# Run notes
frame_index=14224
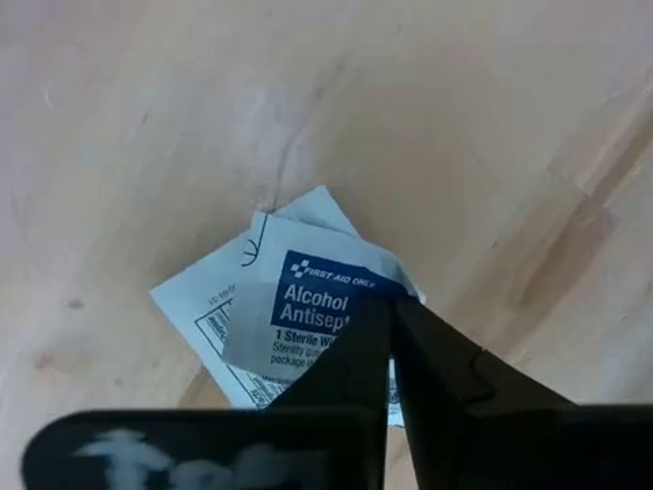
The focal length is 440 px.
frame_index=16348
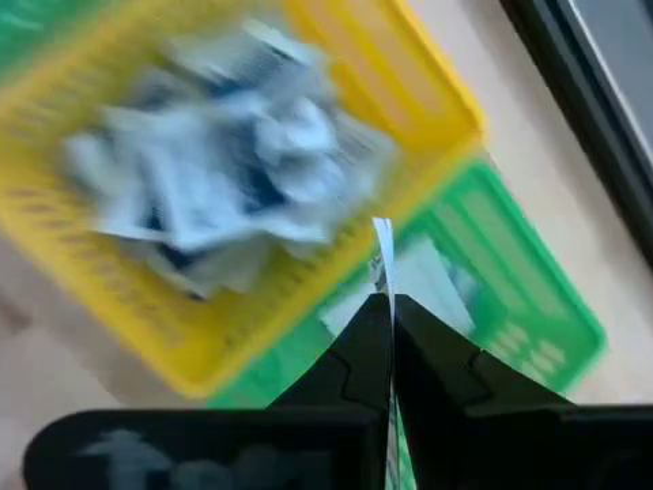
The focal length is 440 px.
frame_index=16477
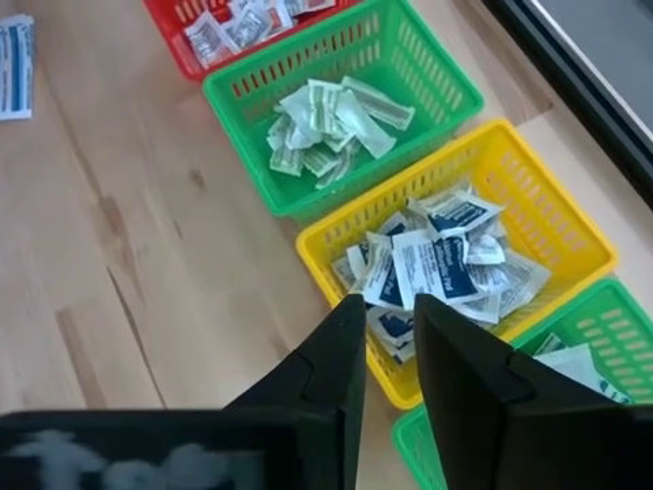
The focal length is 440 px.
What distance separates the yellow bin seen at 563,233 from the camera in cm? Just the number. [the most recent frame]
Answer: 26.3
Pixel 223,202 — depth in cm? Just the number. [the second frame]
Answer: 15.8
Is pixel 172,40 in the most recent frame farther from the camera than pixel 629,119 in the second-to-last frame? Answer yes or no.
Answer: yes
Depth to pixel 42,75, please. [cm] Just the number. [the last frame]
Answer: 37.6
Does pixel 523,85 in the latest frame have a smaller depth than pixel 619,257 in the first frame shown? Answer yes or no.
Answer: no
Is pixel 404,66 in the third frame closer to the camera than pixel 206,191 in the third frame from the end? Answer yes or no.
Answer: no
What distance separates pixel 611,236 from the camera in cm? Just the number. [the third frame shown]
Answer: 29.9
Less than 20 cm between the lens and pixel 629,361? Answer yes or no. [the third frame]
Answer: no
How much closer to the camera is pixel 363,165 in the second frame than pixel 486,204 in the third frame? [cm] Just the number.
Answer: 6.8
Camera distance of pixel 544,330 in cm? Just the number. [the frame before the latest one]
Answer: 21.6
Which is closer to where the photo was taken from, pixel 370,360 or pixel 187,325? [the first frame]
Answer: pixel 370,360
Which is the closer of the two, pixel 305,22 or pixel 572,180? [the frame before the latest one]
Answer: pixel 305,22
